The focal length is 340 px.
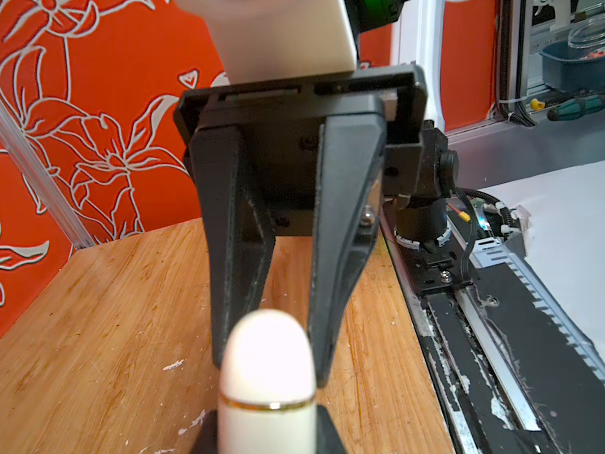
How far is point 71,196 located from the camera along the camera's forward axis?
2.588ft

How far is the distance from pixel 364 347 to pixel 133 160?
658 millimetres

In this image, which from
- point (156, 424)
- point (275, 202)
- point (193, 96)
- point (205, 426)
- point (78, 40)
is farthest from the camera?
point (78, 40)

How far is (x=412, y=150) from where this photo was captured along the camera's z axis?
0.143 m

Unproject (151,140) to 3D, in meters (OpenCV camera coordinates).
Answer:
(-0.344, -0.183, 0.728)

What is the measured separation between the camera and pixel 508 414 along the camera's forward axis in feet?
0.954

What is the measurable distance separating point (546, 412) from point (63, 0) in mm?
885

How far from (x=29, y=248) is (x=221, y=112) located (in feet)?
2.691

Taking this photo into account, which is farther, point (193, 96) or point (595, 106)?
point (595, 106)

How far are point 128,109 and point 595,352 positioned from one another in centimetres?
80.4

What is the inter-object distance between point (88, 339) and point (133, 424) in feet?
0.691

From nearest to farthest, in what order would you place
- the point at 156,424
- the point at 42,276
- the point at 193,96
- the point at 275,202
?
the point at 193,96
the point at 275,202
the point at 156,424
the point at 42,276

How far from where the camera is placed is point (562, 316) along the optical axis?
0.347 m

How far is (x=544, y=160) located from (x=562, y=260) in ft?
0.732

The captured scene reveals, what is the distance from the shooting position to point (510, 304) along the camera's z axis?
369 millimetres

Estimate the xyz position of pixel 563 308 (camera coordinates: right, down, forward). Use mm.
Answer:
(247, 73, 354)

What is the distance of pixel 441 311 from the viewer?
38.5cm

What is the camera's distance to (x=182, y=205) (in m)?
0.813

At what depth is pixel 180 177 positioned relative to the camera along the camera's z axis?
775mm

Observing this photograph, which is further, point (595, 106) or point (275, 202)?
point (595, 106)

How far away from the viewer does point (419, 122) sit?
136 mm

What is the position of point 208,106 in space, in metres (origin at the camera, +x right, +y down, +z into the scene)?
(-0.039, -0.046, 0.133)

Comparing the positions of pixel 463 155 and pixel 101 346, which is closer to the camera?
pixel 101 346
